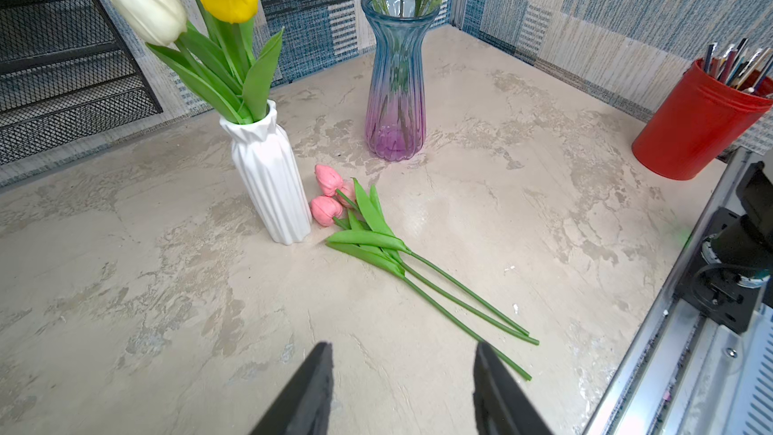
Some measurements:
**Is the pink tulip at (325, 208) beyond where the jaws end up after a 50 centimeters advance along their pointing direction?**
no

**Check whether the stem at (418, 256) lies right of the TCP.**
yes

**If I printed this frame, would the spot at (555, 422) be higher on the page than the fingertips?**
no

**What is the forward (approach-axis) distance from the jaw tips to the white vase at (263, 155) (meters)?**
0.214 meters

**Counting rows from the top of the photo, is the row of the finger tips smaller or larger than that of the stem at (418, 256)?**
larger

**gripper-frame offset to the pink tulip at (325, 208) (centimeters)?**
left 10.8 centimeters, down 11.9 centimeters, forward 29.0 centimeters

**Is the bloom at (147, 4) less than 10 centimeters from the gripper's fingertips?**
no

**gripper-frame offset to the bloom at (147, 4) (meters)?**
left 0.149 meters, up 0.098 meters, forward 0.136 meters

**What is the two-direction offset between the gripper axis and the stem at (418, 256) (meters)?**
right 0.015 meters, down 0.158 meters

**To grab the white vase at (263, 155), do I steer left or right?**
left

